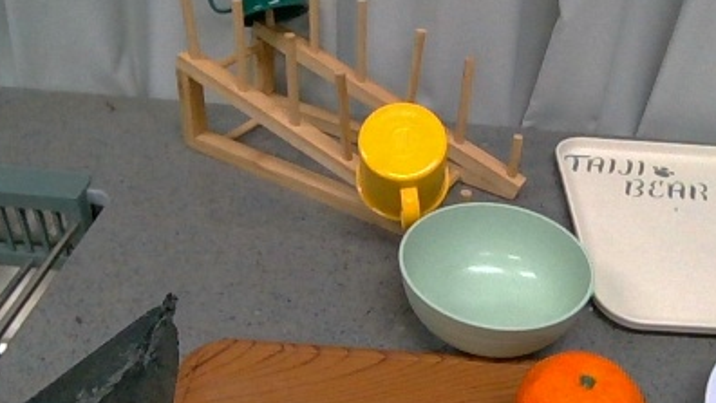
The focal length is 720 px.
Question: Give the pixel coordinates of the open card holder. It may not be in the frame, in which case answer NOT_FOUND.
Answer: NOT_FOUND

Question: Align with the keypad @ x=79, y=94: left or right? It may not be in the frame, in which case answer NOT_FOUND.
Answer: NOT_FOUND

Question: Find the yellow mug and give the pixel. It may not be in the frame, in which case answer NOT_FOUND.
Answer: x=404, y=159

